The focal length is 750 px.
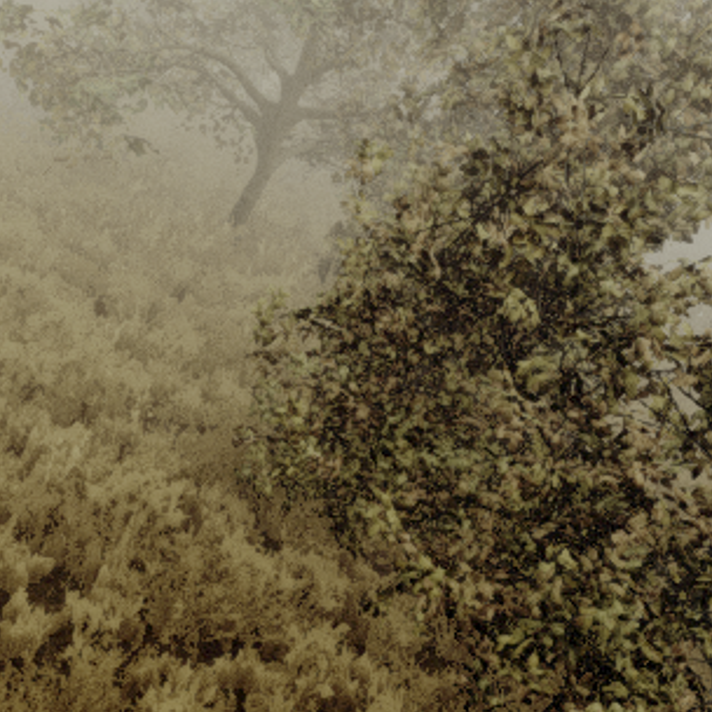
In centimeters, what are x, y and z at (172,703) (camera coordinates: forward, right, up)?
(373, -89, -168)

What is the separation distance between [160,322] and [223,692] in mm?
4636

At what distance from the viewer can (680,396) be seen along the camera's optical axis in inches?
598

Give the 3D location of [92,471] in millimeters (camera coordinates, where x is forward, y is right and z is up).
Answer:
(5634, -1949, -848)

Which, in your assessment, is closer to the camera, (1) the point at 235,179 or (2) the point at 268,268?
(2) the point at 268,268

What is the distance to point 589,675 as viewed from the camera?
3771 millimetres

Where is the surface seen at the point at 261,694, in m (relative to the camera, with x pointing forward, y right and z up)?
(4.53, -0.56, -1.99)

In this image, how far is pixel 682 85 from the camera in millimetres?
4549

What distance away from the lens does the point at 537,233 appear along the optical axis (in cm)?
333

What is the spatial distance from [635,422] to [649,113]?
160 centimetres

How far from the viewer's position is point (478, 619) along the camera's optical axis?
3.91m

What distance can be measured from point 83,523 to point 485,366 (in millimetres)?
2774

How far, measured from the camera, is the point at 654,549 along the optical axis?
3.94 metres

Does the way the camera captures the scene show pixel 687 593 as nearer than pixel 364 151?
No

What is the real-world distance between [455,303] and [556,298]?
524 millimetres

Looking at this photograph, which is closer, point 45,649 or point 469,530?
point 469,530

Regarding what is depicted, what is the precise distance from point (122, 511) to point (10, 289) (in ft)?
11.4

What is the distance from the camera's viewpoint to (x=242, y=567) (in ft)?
16.7

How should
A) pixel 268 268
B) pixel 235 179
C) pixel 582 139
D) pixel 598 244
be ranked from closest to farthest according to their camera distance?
pixel 582 139, pixel 598 244, pixel 268 268, pixel 235 179

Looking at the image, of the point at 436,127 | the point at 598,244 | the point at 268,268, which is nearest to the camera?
the point at 598,244

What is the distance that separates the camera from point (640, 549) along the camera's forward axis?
12.2 ft

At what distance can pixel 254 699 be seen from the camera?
181 inches

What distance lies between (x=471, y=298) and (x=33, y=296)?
17.4 feet
